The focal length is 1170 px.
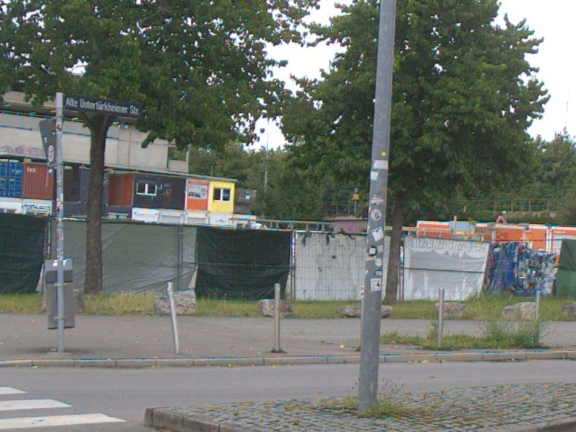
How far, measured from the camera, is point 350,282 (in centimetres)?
3228

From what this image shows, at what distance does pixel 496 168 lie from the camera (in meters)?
28.1

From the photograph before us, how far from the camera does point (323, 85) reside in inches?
1212

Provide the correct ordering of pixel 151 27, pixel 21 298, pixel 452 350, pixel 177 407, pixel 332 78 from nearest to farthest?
pixel 177 407 < pixel 452 350 < pixel 151 27 < pixel 21 298 < pixel 332 78

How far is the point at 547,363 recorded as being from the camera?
58.2 ft

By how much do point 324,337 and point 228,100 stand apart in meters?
5.91

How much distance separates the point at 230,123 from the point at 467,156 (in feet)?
23.6

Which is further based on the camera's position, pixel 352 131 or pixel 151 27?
pixel 352 131

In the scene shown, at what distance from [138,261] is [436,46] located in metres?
8.77

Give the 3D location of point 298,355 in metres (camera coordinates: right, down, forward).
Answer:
(0.15, 1.84, 16.19)

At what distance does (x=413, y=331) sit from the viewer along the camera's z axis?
71.7 feet

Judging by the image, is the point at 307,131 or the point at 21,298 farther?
the point at 307,131

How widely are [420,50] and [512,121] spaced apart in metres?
2.87

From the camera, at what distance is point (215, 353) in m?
15.7

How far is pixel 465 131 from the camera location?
26902 millimetres

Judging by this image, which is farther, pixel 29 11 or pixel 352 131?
pixel 352 131

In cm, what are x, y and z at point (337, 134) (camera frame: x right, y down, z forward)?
(119, -185, 2787)

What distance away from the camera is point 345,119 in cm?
2791

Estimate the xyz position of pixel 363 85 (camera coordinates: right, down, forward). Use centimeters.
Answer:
(172, -284, 2666)

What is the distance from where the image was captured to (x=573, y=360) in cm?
1854

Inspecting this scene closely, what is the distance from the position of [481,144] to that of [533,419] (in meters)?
18.7

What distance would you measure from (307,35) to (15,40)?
22.1 ft

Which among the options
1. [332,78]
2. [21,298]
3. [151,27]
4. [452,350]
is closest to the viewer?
[452,350]
